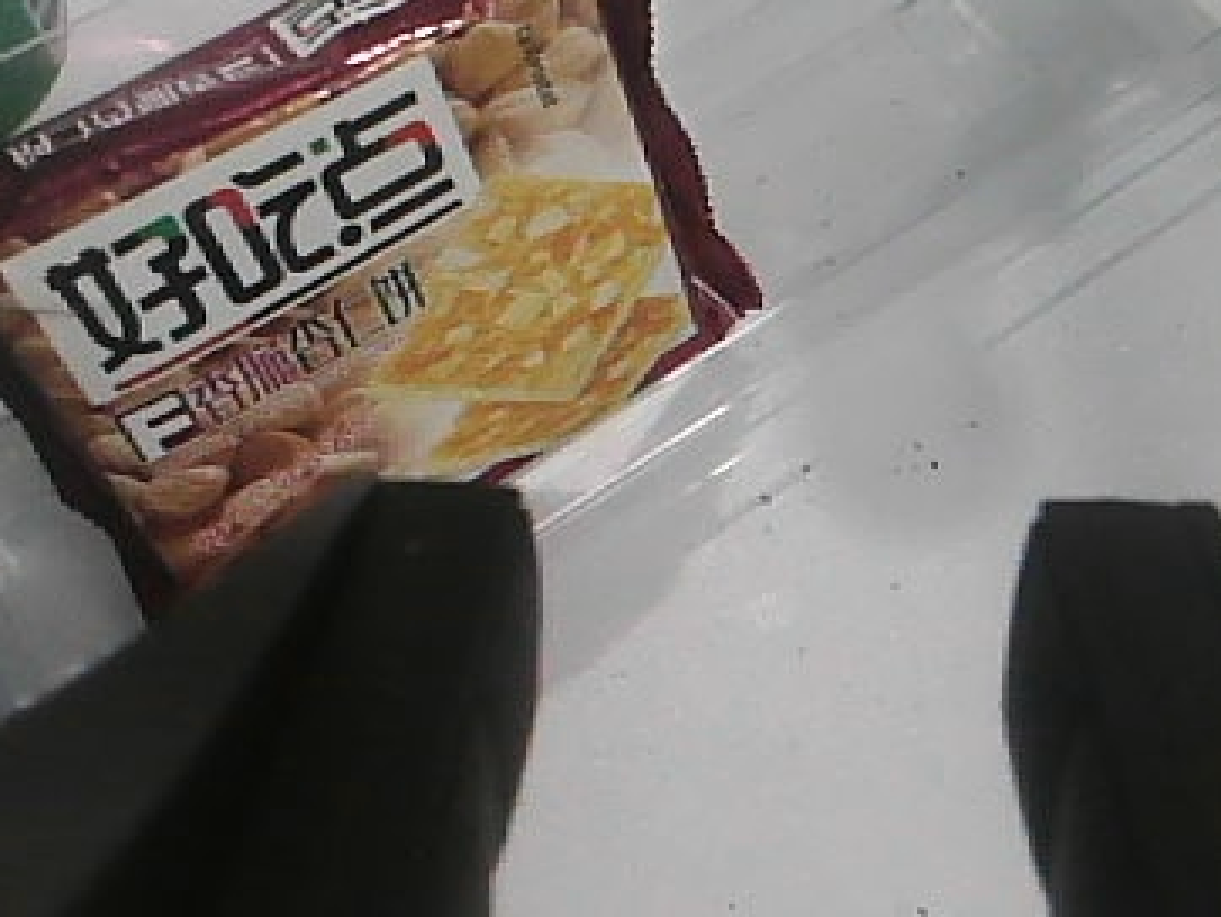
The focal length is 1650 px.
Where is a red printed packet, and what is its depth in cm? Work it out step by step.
Location: (396, 230)
Endpoints: (27, 423), (663, 105)
Size in pixels = √((663 − 27)² + (423 − 105)²) = 711 px
Physical size ≈ 13.3 cm
Depth = focal length × physical size ÷ size in pixels = 1650 × 13.3 ÷ 711 = 30.9 cm
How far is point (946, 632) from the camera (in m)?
0.370
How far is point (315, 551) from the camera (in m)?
0.104
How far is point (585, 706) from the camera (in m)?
0.361
